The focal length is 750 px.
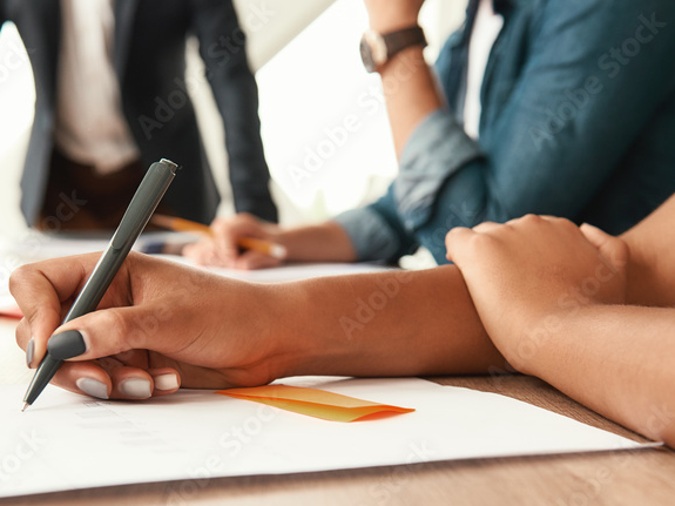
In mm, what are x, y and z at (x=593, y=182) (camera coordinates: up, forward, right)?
(93, 1057, 342)

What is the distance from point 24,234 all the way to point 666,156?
1.38 metres

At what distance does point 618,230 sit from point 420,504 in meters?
0.95

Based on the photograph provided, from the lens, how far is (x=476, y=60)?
1.47 m

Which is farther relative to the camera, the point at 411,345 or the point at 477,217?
the point at 477,217

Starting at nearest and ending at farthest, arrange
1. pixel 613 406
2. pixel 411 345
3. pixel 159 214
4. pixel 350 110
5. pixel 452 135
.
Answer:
pixel 613 406 → pixel 411 345 → pixel 452 135 → pixel 159 214 → pixel 350 110

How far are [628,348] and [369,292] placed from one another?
0.18m

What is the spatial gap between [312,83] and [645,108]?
3.24 metres

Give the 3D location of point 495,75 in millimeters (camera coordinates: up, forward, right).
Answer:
(269, 1199, 239)

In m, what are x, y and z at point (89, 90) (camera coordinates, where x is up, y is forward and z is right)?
(0.45, 2.08, -0.69)

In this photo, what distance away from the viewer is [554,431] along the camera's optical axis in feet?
1.18

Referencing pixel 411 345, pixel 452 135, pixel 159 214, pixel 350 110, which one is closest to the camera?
pixel 411 345

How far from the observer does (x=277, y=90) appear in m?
4.27

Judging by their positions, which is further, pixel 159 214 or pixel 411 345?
pixel 159 214

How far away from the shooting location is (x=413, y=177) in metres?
1.00

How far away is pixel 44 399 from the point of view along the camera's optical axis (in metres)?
0.39

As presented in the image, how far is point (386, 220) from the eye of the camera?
127 cm

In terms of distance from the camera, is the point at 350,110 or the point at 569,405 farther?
the point at 350,110

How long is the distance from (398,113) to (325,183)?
321cm

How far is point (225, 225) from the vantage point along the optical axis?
3.44 ft

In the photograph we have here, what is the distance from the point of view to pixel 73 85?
6.82 feet

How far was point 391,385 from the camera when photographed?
47cm

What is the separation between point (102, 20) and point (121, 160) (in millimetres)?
376
